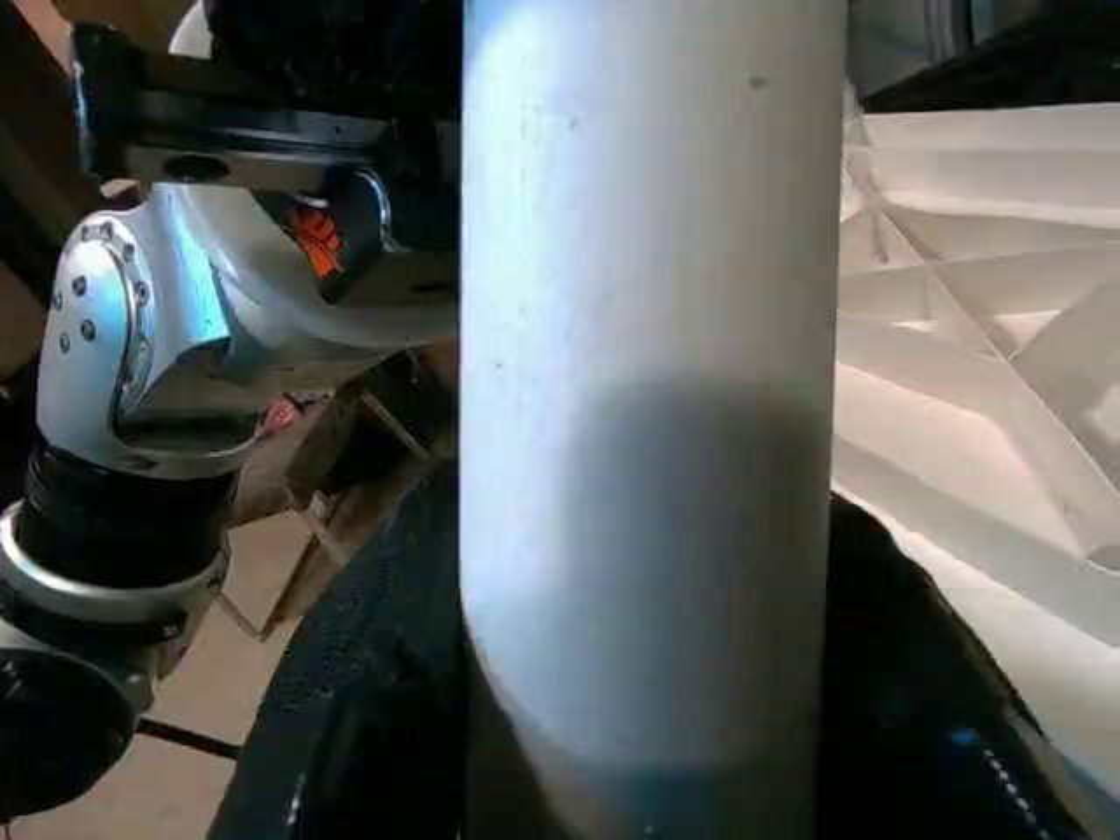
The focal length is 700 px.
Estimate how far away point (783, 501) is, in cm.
6.8
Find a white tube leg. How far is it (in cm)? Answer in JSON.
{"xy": [651, 140], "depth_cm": 6.1}
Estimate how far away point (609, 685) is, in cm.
6.6
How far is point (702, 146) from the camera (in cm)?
6.1
